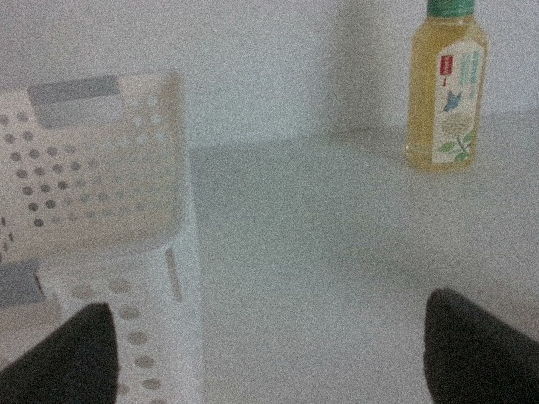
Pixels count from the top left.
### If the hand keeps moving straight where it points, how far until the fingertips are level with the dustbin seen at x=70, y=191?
About 33.0 centimeters

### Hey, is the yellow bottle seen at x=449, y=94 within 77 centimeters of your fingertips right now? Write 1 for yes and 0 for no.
1

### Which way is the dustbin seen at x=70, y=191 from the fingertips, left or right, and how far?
Left 17.2 centimeters

